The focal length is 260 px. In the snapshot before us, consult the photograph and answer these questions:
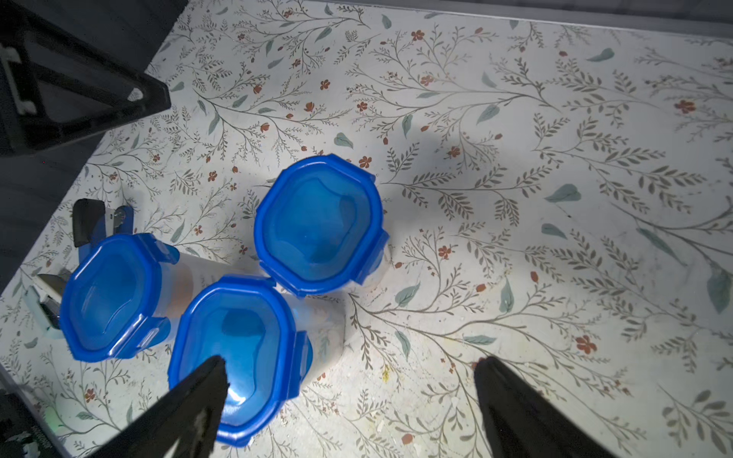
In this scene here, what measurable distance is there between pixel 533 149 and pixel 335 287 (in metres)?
0.278

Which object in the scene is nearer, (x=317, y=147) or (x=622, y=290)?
(x=622, y=290)

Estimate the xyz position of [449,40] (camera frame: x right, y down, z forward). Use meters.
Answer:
(0.131, -0.238, 0.354)

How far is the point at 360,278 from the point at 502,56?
0.344 meters

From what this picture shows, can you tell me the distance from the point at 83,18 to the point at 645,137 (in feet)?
2.764

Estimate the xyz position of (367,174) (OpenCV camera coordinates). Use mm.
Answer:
(8, -30, 164)

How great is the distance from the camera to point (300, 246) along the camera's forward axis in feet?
0.559

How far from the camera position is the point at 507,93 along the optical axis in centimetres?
31.3

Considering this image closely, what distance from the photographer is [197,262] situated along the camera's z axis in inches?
9.65

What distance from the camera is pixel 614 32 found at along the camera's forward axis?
0.301 meters

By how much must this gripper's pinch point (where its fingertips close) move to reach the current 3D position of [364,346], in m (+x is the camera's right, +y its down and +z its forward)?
(0.009, 0.071, 0.181)

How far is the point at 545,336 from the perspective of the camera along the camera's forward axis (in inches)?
9.45

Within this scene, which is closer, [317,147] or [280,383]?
[280,383]

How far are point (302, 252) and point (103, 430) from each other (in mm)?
390

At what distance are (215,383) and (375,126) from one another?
0.319 meters

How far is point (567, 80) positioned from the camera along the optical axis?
300 millimetres

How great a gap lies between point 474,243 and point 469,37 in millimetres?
266

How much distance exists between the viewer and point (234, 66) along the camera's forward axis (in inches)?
17.56

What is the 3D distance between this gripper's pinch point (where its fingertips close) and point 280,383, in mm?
70

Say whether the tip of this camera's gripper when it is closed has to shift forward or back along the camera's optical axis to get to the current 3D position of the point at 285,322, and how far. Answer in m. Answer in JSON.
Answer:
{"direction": "forward", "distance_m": 0.056}

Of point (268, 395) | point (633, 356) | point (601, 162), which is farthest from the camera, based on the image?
point (601, 162)

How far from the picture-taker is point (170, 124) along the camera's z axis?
0.447 metres

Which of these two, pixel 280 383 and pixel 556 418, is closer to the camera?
pixel 556 418

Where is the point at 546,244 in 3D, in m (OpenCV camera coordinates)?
(0.195, 0.019, 0.260)

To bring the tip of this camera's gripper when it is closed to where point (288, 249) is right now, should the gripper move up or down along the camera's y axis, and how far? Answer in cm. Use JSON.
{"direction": "up", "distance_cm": 3.5}

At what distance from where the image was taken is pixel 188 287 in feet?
0.707

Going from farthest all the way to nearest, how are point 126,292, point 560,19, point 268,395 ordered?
point 560,19
point 126,292
point 268,395
